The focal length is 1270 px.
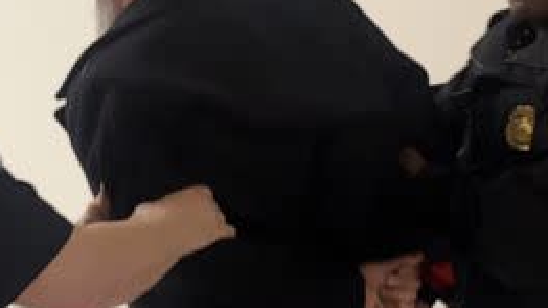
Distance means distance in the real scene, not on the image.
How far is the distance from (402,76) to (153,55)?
367mm

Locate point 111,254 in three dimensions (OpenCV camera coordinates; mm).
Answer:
(-200, 124, 1558)

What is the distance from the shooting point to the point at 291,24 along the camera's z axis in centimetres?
169

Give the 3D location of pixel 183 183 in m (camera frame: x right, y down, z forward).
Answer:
(-0.12, 0.04, 1.65)

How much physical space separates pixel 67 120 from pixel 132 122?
0.43 ft

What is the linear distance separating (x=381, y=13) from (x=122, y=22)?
1.32 meters

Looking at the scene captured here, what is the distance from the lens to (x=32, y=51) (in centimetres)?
361

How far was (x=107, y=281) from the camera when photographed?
1572mm

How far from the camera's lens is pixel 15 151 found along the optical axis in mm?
3680

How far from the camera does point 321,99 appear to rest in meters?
1.65

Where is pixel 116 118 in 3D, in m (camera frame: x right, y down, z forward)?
(-0.20, -0.05, 1.62)

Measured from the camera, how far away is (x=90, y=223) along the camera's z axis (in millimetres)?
1732

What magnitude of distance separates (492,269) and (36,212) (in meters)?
0.61

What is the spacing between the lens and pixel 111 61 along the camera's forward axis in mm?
1638

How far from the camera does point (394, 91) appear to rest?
1.75 m

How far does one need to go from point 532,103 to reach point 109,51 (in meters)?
0.57

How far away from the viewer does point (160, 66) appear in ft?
5.32

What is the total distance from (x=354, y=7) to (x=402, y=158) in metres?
0.23
